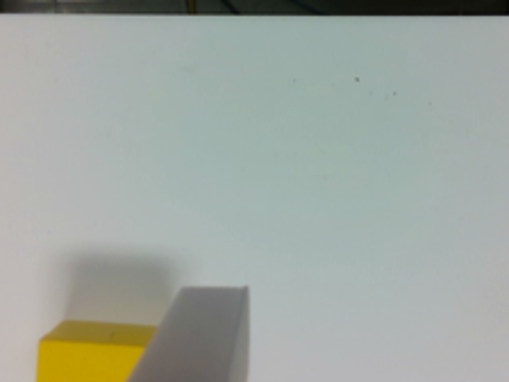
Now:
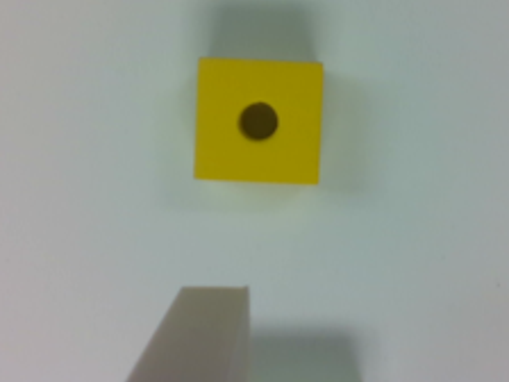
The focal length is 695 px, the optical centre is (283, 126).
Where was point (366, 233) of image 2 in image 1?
out of view
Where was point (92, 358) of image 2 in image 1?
out of view
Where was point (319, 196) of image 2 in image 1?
out of view
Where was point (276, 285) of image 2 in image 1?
out of view
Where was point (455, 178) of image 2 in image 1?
out of view
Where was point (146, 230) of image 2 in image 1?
out of view
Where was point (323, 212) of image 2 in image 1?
out of view
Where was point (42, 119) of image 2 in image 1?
out of view
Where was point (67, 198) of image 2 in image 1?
out of view
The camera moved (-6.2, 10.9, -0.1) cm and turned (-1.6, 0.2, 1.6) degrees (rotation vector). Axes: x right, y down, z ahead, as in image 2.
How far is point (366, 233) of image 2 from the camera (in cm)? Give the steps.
In image 1: out of view, so can't triangulate
Depth by eye ~ 29.2 cm
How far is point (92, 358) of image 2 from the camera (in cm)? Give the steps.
In image 1: out of view, so can't triangulate
Depth by eye ~ 29.1 cm
